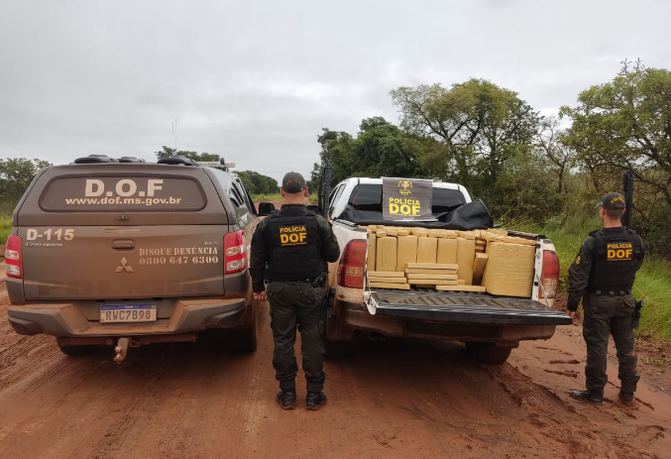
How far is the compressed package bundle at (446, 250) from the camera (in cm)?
413.7
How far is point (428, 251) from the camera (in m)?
4.094
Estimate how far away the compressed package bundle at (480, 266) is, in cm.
419.1
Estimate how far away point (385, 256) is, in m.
4.051
